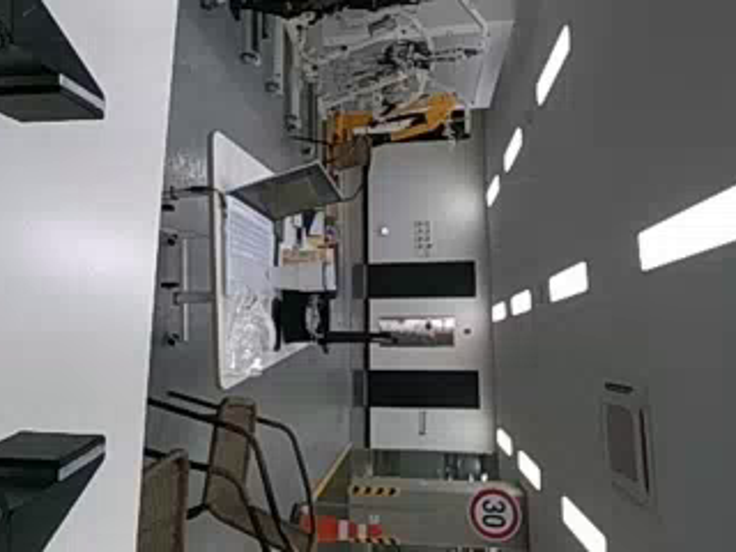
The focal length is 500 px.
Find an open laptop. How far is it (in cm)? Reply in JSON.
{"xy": [307, 192], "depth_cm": 127.9}
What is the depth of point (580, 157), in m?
4.675
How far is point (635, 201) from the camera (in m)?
3.537
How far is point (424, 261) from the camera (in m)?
9.747
